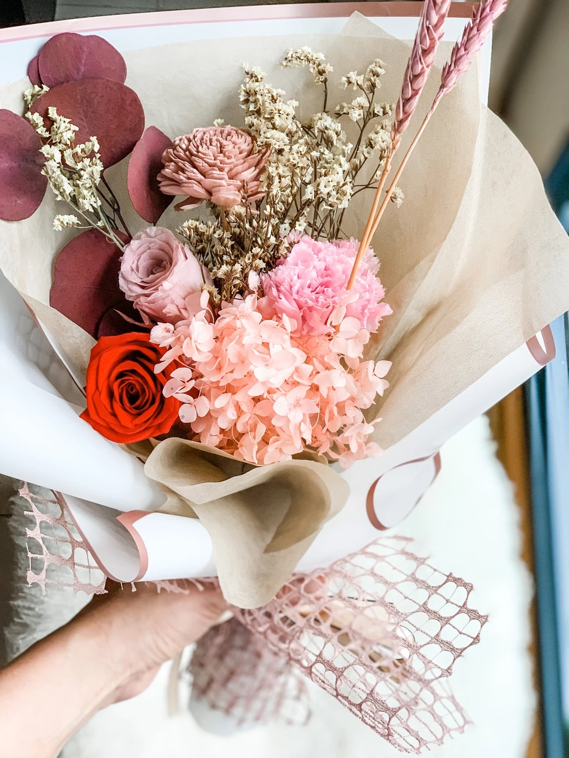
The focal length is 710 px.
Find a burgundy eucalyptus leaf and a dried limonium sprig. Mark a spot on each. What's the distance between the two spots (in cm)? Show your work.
Burgundy eucalyptus leaf: pixel (99, 114), depth ~ 37.3 cm
Dried limonium sprig: pixel (75, 173), depth ~ 36.4 cm
Offset in the image plane ~ 3.5 cm
Depth offset = 37.3 - 36.4 = 0.9 cm
Straight-line distance = sqrt(offset in the image plane**2 + depth offset**2) = sqrt(3.5**2 + 0.9**2) = 3.6 cm
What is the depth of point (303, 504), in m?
0.398
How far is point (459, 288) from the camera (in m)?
0.380
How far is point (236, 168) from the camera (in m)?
0.358
